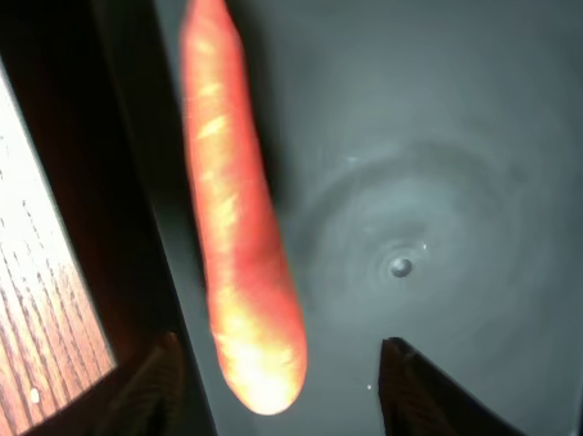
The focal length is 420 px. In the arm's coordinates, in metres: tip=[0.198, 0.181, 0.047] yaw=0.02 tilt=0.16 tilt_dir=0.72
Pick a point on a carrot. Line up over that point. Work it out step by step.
Carrot: at (258, 328)
Spot straight below the gripper: (268, 302)
Offset right in the picture: about -0.003 m
Offset up in the picture: about -0.006 m
Picture right, in the arm's axes = (cos(yaw), sin(yaw)) = (cos(0.02), sin(0.02)) = (1.000, 0.020)
Picture up, in the arm's axes = (-sin(yaw), cos(yaw)) = (-0.020, 1.000)
Move = offset right * picture right + offset up * picture up = -0.003 * (1.000, 0.020) + (-0.006) * (-0.020, 1.000) = (-0.003, -0.006) m
Target = tip + move = (0.198, 0.181) + (-0.003, -0.006) = (0.195, 0.175) m
Distance to move = sqrt((-0.003)^2 + (-0.006)^2) = 0.007 m
Already lined up (within 0.02 m)? 0.007 < 0.02, so yes
